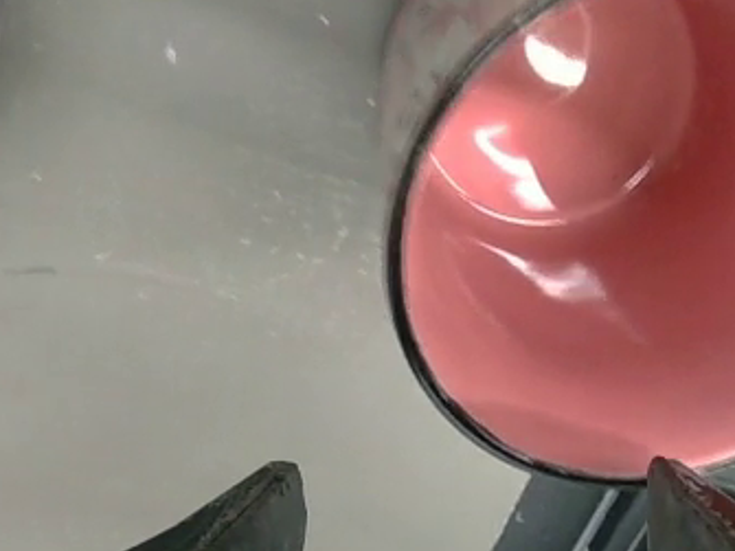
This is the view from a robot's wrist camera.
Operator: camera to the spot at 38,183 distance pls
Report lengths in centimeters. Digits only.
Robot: 24.7
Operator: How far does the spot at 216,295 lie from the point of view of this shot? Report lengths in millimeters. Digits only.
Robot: 260
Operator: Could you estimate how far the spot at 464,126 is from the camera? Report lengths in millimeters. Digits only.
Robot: 226
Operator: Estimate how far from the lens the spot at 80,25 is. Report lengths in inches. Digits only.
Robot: 9.1
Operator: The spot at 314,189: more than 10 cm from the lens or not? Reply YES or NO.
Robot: YES
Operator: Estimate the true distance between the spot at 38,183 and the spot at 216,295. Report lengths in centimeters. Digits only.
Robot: 5.5
